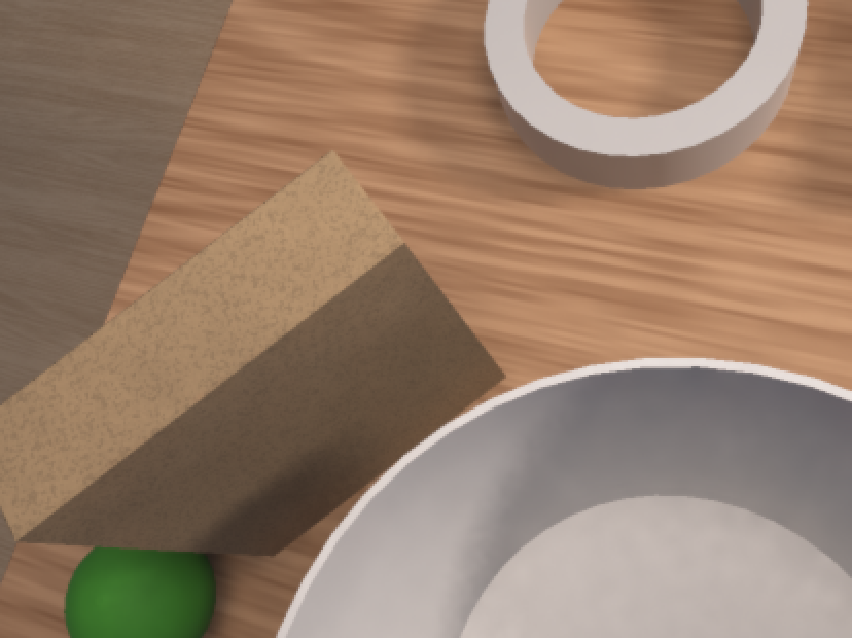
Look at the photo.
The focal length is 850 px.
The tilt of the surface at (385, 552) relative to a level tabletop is 80°.
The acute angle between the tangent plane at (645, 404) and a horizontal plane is 80°.
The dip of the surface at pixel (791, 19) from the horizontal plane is 0°.
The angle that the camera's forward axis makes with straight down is 23°.
